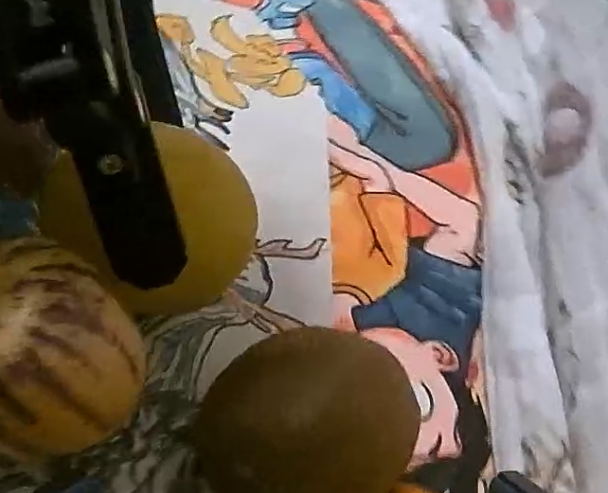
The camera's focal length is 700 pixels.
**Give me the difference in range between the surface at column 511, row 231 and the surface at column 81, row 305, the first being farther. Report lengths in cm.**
12.6

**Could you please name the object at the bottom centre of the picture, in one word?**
Kiwi

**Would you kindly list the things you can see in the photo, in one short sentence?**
A black gripper, a brown kiwi, a yellow fruit, a striped fruit, a colourful cartoon illustration and a pale patterned cloth are in view.

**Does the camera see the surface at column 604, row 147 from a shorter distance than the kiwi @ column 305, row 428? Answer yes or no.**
No.

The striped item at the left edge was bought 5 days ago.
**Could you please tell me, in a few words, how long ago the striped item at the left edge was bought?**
5 days ago

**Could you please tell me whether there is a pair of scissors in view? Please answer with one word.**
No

